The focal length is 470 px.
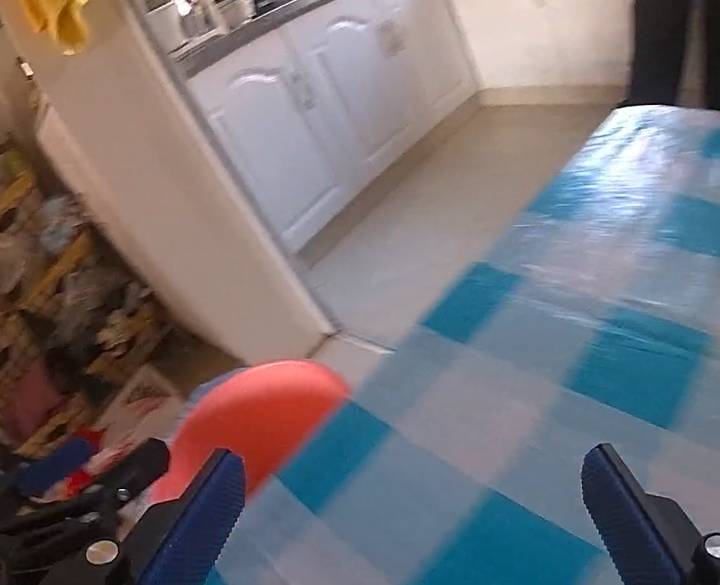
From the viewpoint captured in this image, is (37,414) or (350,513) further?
(37,414)

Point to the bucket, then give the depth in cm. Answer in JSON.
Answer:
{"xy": [256, 424], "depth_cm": 44.6}

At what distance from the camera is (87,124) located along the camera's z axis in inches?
29.81

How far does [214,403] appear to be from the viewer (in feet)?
1.417

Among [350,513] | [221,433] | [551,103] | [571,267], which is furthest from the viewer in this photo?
[551,103]

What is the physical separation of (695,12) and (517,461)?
1.541 m

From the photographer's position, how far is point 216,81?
117.4 cm

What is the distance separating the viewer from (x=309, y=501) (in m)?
0.208

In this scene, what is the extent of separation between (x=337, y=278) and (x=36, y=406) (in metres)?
1.018

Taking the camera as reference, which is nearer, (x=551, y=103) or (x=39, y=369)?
(x=39, y=369)

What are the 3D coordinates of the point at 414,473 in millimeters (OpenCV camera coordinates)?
(23, 80, 196)

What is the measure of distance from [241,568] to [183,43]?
1.241m

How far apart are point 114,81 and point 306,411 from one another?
0.763m

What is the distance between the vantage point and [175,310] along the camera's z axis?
129.3cm

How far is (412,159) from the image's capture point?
1.753 m

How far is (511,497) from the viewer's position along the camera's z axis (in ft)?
0.551

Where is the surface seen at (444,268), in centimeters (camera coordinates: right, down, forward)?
(22.9, -6.6, 127.2)

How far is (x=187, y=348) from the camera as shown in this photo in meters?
1.449
